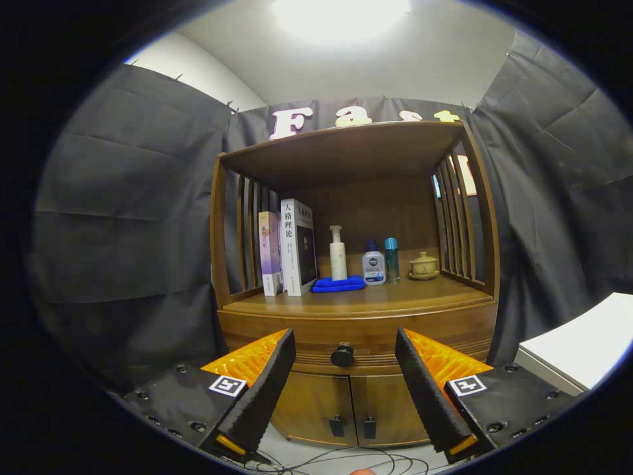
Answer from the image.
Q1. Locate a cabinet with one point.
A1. (355, 329)

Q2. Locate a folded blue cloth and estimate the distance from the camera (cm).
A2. (338, 284), 52.3cm

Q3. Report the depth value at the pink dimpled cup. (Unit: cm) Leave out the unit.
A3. can't see any pink dimpled cup

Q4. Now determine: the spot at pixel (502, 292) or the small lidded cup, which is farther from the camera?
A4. spot at pixel (502, 292)

